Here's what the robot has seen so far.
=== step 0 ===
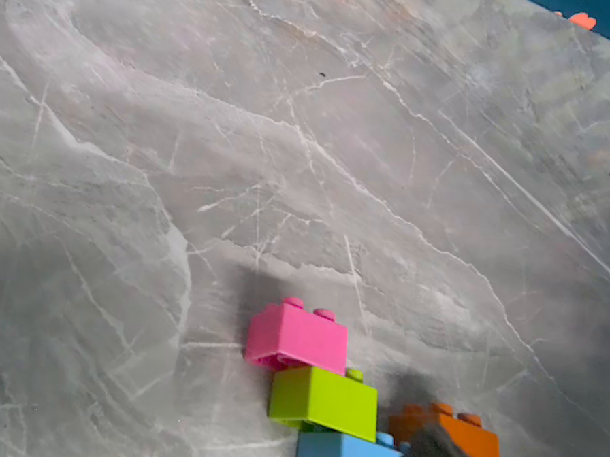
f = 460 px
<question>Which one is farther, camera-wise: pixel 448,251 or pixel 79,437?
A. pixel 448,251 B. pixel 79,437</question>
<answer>A</answer>
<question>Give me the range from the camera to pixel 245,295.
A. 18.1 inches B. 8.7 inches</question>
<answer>B</answer>
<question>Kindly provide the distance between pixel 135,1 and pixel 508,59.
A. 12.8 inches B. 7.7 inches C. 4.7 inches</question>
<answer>A</answer>
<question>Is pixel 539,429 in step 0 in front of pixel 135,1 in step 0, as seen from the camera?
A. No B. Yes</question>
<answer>A</answer>
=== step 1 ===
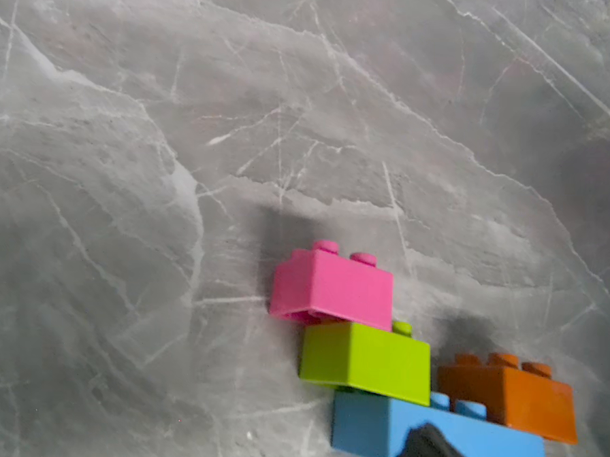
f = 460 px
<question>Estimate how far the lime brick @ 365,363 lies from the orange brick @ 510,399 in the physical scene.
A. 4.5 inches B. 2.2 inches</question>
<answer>B</answer>
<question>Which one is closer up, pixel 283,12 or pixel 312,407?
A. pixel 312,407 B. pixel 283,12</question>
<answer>A</answer>
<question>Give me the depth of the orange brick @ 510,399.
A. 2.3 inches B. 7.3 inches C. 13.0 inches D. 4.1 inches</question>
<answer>B</answer>
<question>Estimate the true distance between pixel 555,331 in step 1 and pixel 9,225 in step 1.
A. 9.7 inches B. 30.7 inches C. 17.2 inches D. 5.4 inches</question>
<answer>A</answer>
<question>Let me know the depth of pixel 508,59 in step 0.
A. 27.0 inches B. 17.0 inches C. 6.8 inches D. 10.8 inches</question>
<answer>B</answer>
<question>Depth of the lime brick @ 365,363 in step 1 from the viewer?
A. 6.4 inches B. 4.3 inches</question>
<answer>A</answer>
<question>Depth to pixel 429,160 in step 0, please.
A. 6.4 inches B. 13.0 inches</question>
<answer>B</answer>
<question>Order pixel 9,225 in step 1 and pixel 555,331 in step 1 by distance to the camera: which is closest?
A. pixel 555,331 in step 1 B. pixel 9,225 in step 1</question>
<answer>B</answer>
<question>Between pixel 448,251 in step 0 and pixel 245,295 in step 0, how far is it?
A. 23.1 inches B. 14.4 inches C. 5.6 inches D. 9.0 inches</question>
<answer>C</answer>
